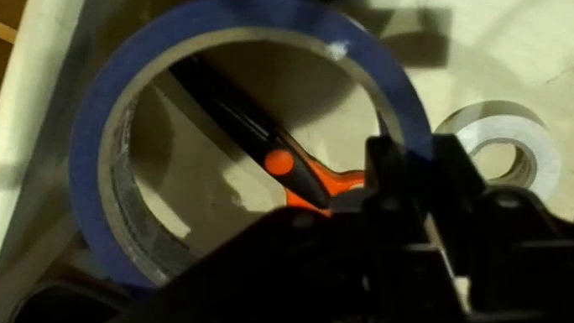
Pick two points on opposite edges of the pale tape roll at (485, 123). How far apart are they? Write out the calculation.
Actual span ~ 5.9 cm
Edges: (467, 106), (554, 187)
Apparent span = sqrt((554 - 467)**2 + (187 - 106)**2) = 119 px
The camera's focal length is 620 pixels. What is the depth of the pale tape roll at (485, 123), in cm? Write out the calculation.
Distance = focal length * actual span / apparent span = 620 * 5.9 / 119 = 30.7 cm
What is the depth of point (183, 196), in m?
0.349
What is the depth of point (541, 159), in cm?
30.1
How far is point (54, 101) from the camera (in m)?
0.155
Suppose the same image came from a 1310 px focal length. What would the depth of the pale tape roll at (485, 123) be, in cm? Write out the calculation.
Distance = focal length * actual span / apparent span = 1310 * 5.9 / 119 = 64.9 cm
